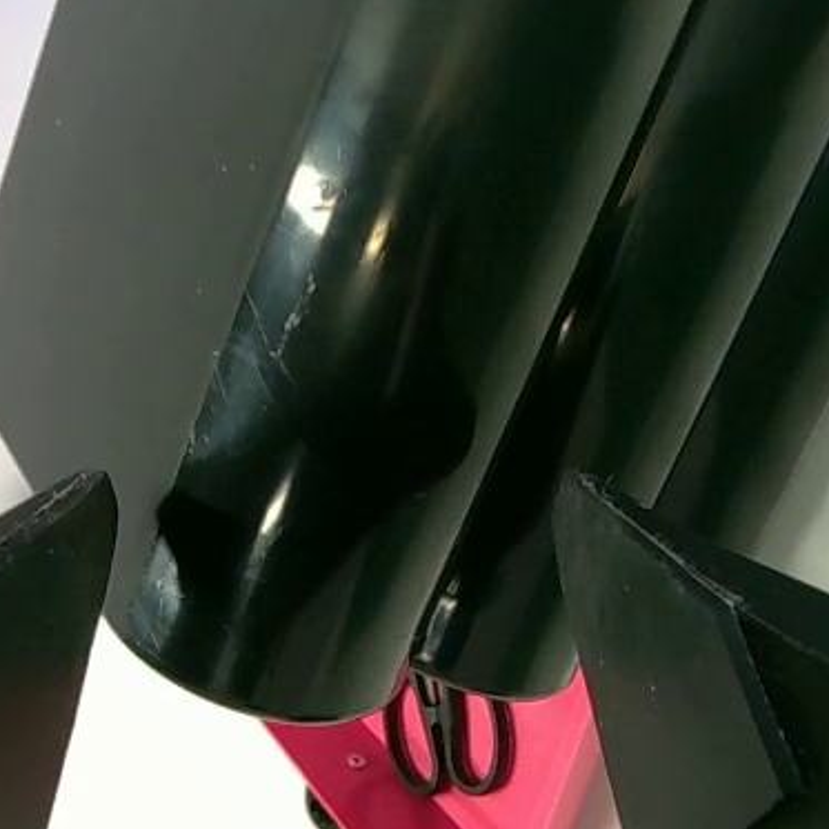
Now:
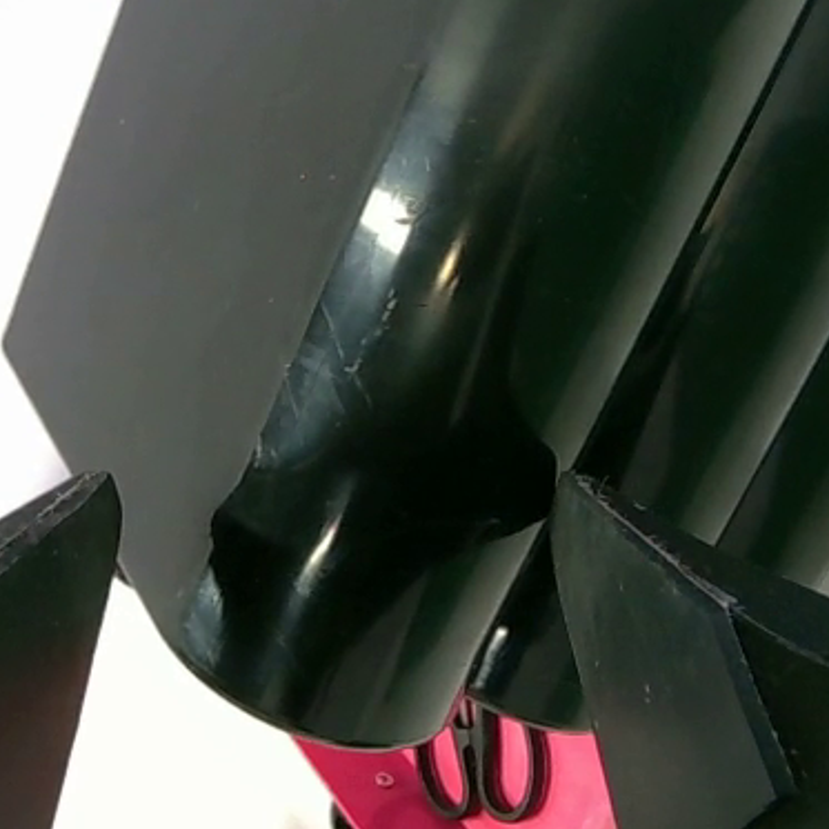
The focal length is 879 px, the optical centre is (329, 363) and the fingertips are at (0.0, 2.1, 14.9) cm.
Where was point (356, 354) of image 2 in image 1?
[279, 339]
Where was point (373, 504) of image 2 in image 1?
[312, 482]
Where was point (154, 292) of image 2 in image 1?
[90, 288]
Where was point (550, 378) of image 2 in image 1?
[476, 352]
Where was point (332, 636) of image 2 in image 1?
[276, 616]
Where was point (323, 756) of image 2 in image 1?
[290, 738]
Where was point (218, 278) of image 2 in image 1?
[150, 272]
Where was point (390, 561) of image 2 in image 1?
[328, 539]
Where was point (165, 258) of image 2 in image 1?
[100, 255]
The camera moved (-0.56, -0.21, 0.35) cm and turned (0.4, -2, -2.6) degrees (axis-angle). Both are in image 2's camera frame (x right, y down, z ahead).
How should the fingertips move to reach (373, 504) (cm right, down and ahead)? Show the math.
In image 1: (312, 482)
Lens distortion: small
Without the rotation = (312, 482) rotated by (-0.4, 2, 2.6) degrees = (337, 488)
Parallax in x = 337 - 373 = -36 px
Pixels from centre = 337 - 329 = 8 px
Depth = (focal length * move right - pixels from centre * move ahead) / parallax = (879 * (-0.56) - 8 * 0.35) / (-36) = (-492.24 - 2.8) / (-36) = -495.04 / (-36) = 13.8 cm
Right of the camera = (x - centre x) * depth / focal length = (373 - 329) * 13.8 / 879 = 0.7 cm
Down from the camera = (y - centre y) * depth / focal length = (504 - 363) * 13.8 / 879 = 2.2 cm
From the fingertips = (right, down, depth) - fingertips = (0.7, 2.2, 13.8) - (0.0, 2.1, 14.9) = (0.7, 0.1, -1.1) cm
Between the fingers? yes
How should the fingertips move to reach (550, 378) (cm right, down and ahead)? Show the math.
In image 1: (476, 352)
Lens distortion: small
Without the rotation = (476, 352) rotated by (-0.4, 2, 2.6) degrees = (508, 366)
Parallax in x = 508 - 550 = -42 px
Pixels from centre = 508 - 329 = 179 px
Depth = (focal length * move right - pixels from centre * move ahead) / parallax = (879 * (-0.56) - 179 * 0.35) / (-42) = (-492.24 - 62.65) / (-42) = -554.89 / (-42) = 13.2 cm
Right of the camera = (x - centre x) * depth / focal length = (550 - 329) * 13.2 / 879 = 3.3 cm
Down from the camera = (y - centre y) * depth / focal length = (378 - 363) * 13.2 / 879 = 0.2 cm
From the fingertips = (right, down, depth) - fingertips = (3.3, 0.2, 13.2) - (0.0, 2.1, 14.9) = (3.3, -1.9, -1.7) cm
Between the fingers? no
